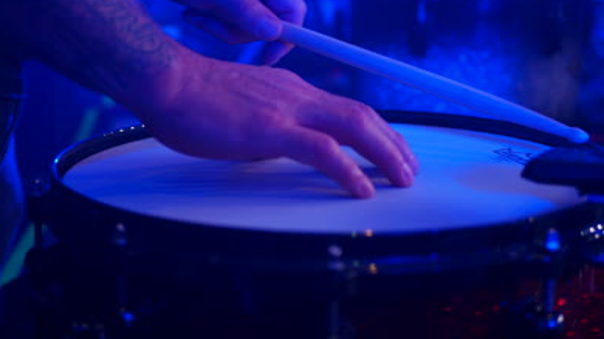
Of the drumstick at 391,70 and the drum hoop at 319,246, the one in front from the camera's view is the drum hoop.
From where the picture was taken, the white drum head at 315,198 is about 78.2 centimeters away.
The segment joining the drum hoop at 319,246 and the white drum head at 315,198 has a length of 10.5 centimeters.
